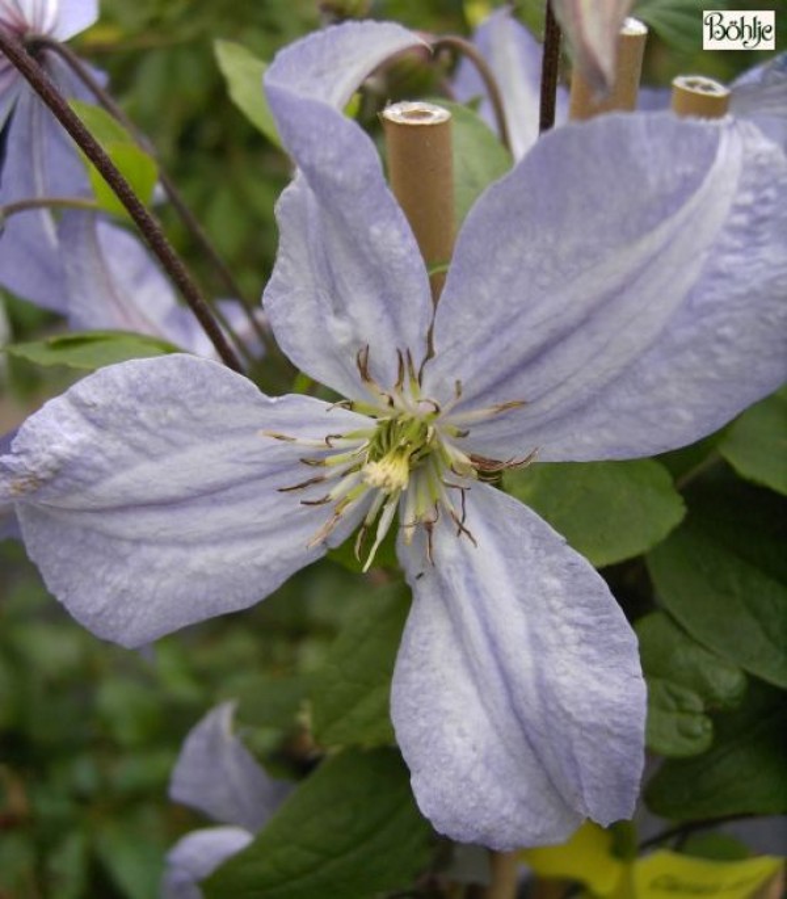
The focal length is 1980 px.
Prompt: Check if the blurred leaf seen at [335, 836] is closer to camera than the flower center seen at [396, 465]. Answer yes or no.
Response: no

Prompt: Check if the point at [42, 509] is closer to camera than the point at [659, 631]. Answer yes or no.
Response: yes

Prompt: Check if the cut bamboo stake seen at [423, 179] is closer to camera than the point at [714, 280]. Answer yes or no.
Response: no

